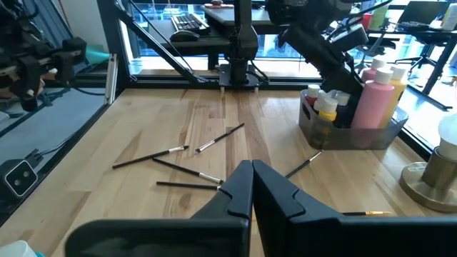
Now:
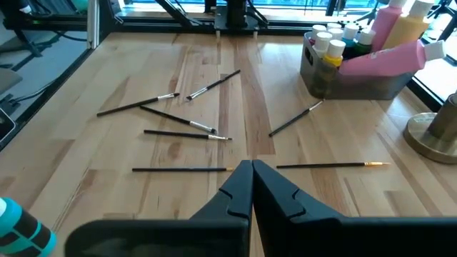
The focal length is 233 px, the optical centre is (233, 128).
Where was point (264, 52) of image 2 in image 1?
[265, 106]
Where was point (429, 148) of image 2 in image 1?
[425, 196]
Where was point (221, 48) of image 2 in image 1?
[226, 103]
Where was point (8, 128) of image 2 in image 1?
[32, 180]
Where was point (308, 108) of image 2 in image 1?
[309, 158]
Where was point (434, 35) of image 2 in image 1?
[420, 83]
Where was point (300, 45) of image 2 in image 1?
[298, 99]
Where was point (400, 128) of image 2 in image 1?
[396, 177]
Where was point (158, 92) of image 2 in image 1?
[169, 145]
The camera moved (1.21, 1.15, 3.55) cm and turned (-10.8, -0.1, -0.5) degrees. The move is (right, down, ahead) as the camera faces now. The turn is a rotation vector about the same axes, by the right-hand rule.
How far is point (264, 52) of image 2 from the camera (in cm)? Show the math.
Same point in image 1: (265, 106)
Lens distortion: small
Corrected for the turn = (265, 106) rotated by (10.8, 0.1, 0.5) degrees = (267, 61)
Parallax in y = 61 - 52 = 9 px, too small to triangulate
Estimated depth ≈ 59.4 cm
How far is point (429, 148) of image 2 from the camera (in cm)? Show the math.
Same point in image 1: (425, 196)
Lens distortion: small
Corrected for the turn = (425, 196) rotated by (10.8, 0.1, 0.5) degrees = (418, 152)
Parallax in x = 418 - 429 = -11 px
Pixels from centre = 418 - 233 = 185 px
Depth = (focal length × move right - pixels from centre × move ahead) / parallax = (233 × 1.21 - 185 × 3.55) / (-11) = (281.93 - 656.75) / (-11) = -374.82 / (-11) = 34.1 cm
